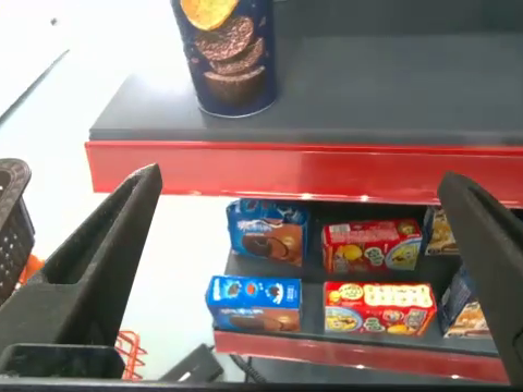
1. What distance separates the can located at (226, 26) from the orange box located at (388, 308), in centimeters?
39.3 cm
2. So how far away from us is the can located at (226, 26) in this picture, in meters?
0.208 m
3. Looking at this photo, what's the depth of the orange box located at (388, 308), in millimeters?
461 mm
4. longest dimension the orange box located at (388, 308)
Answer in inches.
5.5 in
